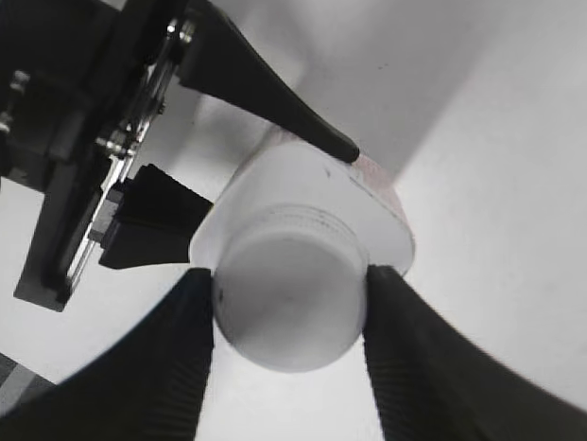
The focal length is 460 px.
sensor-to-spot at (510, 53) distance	19.9 cm
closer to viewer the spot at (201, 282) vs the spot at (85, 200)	the spot at (201, 282)
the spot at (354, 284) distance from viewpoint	11.0 cm
